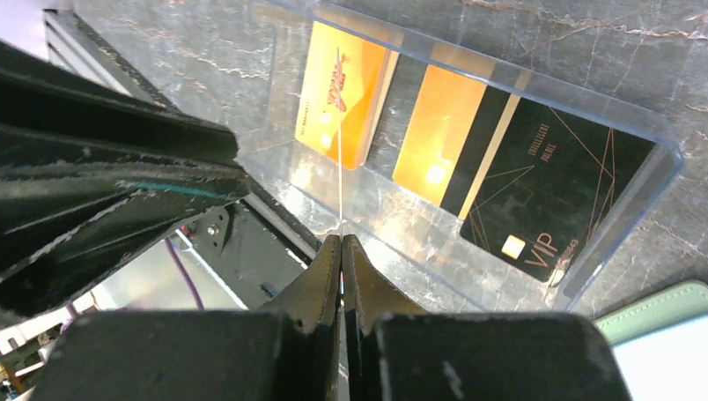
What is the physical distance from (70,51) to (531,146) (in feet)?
1.879

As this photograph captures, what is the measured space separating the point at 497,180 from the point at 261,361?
0.592 feet

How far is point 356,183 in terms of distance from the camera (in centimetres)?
27.4

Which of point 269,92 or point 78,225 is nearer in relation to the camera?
point 78,225

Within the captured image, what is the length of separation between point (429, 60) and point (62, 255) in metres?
0.188

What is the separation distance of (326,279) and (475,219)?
13.0 centimetres

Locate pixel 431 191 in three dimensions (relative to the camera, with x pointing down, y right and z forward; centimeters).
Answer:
(-0.5, 4.8, 23.5)

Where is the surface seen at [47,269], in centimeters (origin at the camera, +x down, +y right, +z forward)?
(2.2, -9.8, 11.8)

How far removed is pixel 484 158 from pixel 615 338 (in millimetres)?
115

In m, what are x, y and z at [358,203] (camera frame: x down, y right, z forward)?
(0.002, 0.003, 0.279)

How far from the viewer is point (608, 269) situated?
0.638ft

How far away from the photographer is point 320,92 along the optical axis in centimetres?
24.5

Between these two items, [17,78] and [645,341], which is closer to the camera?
[17,78]

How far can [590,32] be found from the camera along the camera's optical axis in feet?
0.551

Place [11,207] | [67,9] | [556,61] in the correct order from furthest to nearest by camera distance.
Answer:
[67,9]
[556,61]
[11,207]

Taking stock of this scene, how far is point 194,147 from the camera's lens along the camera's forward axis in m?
0.139

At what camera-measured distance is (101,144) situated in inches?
4.07

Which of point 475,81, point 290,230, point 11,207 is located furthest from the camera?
point 290,230

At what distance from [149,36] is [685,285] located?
0.452m

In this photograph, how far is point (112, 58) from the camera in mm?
428

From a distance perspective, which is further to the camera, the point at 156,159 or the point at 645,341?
the point at 645,341

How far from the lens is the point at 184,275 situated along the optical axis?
452 mm

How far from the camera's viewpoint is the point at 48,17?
493 millimetres
